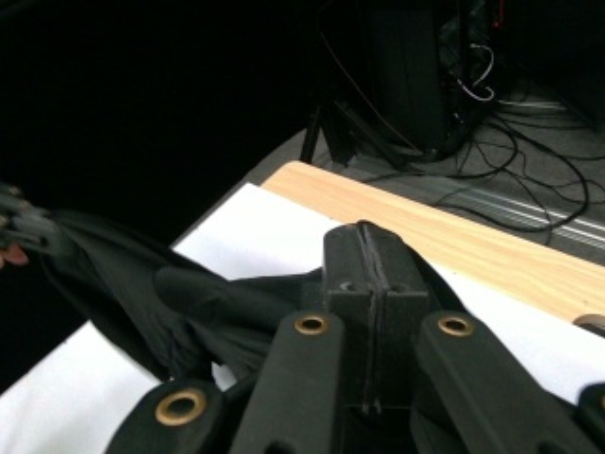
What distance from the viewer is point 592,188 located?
4.301ft

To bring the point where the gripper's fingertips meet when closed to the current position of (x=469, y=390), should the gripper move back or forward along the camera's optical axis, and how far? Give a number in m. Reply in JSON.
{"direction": "back", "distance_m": 0.058}

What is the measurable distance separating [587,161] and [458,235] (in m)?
1.193

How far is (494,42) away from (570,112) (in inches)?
16.08

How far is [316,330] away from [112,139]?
49.82 inches

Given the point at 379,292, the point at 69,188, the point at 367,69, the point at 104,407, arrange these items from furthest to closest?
1. the point at 367,69
2. the point at 69,188
3. the point at 104,407
4. the point at 379,292

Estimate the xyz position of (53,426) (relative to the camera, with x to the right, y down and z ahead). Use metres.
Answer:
(-0.302, 0.243, 0.507)

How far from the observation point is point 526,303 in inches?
17.38

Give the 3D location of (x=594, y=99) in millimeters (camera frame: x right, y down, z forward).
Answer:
(943, -412, 1284)

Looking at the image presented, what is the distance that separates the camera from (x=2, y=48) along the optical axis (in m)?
0.936

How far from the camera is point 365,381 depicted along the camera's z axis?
82 mm

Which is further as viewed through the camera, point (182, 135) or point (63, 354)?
point (182, 135)

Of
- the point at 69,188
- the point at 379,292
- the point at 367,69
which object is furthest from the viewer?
the point at 367,69

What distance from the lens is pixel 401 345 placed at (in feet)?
0.263

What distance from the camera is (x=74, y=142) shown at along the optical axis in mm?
1116

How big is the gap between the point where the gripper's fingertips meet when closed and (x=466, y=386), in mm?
60

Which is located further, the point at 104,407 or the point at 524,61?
the point at 524,61

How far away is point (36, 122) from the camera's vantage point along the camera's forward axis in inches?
40.86

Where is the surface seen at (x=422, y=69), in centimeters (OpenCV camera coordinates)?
(40.3, -53.0, 136.1)

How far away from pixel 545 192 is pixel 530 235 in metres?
0.205

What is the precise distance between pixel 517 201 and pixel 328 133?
758mm

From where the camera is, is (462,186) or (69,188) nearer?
(69,188)

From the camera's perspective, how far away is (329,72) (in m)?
1.496

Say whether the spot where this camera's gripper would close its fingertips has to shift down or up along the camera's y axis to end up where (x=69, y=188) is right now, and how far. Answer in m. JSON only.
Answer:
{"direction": "up", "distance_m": 0.113}

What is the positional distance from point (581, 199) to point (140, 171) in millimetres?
1408

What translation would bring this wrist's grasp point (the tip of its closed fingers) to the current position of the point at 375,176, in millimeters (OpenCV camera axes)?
(290, -214, 1584)

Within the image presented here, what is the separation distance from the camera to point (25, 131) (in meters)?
1.029
